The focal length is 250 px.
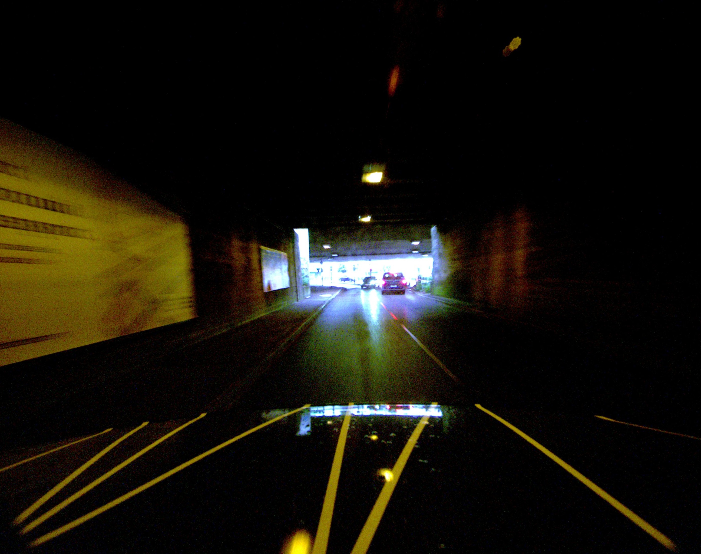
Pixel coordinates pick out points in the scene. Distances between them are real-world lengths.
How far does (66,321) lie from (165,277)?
169 centimetres

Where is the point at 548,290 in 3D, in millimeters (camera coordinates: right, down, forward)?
(5157, 280, 6470)

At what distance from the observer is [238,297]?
24.5 ft

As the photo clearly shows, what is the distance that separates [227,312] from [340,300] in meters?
10.5

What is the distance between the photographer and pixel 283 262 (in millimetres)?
12342

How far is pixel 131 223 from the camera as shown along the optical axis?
13.0ft

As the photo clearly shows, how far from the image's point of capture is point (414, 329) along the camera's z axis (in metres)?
7.78

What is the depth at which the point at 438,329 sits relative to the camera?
302 inches

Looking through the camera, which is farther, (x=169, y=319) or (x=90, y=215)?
(x=169, y=319)

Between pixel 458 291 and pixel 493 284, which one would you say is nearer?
pixel 493 284

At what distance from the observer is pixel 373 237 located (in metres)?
21.3

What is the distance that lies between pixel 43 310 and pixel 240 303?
479cm

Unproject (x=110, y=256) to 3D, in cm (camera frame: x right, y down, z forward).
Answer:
(-353, -35, 360)

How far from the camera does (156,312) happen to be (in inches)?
171

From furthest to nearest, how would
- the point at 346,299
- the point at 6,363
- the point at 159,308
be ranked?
the point at 346,299 → the point at 159,308 → the point at 6,363

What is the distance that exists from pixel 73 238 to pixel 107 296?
0.85 m

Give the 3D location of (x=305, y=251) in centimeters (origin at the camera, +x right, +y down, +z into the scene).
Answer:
(-361, -217, 1914)

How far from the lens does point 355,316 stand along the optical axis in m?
10.6

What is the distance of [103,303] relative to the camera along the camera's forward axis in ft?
11.3

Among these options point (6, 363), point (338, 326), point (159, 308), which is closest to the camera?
point (6, 363)

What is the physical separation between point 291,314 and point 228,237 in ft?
14.1

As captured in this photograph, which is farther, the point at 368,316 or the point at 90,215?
the point at 368,316

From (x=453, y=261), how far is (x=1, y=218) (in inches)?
537
